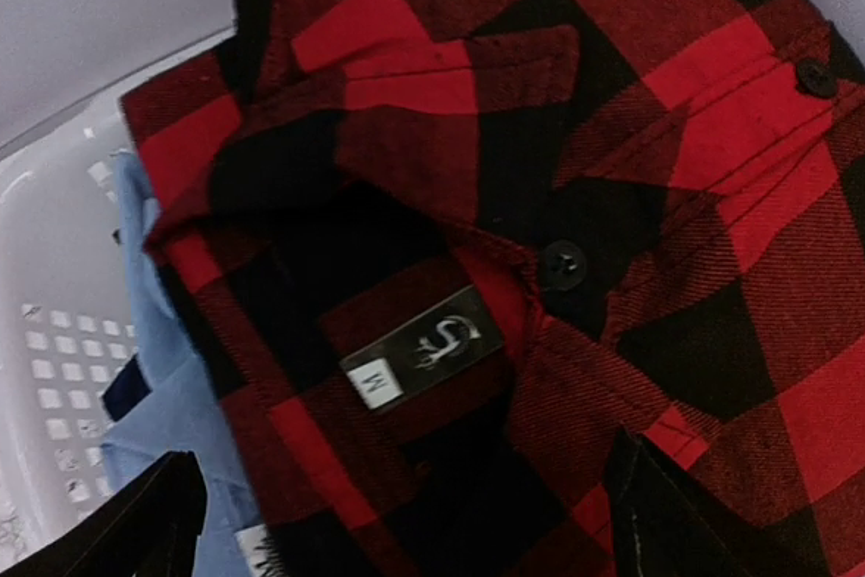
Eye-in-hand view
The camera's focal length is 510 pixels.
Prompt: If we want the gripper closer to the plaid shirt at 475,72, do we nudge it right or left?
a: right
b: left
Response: a

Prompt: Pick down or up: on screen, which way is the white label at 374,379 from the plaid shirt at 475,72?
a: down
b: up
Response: a

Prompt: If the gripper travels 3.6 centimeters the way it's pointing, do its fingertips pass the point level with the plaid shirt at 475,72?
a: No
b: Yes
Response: a

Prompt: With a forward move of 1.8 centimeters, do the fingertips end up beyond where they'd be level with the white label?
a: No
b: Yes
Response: a

